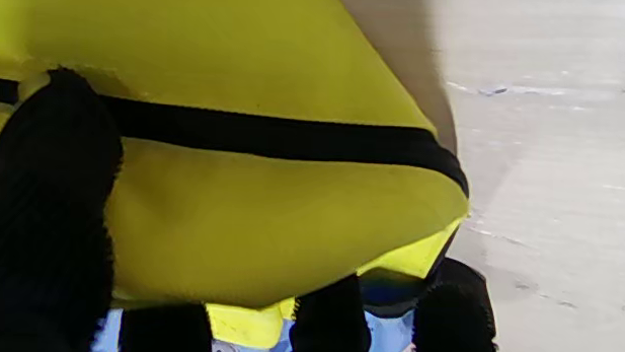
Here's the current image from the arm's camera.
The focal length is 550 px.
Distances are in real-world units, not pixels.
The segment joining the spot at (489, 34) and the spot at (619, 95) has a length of 3.8cm.
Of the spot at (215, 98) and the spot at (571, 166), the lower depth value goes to the spot at (215, 98).
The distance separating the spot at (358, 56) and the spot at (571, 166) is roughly 9.9cm.
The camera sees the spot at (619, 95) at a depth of 15.2cm.
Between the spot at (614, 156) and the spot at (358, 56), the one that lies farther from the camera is the spot at (614, 156).
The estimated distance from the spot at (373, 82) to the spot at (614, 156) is 9.2cm.
